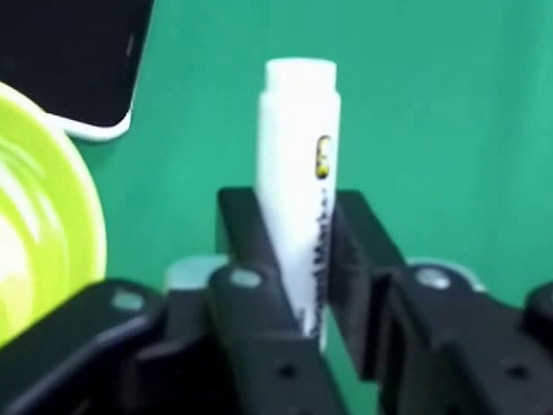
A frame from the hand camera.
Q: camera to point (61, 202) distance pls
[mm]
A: About 206 millimetres.
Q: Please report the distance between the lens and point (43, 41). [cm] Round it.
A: About 29 centimetres.
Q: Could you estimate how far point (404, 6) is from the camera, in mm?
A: About 359 millimetres.
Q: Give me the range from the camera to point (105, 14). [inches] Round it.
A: About 12 inches.
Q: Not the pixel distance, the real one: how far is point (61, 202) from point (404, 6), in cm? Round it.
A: About 21 centimetres.
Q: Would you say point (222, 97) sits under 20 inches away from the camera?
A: Yep.
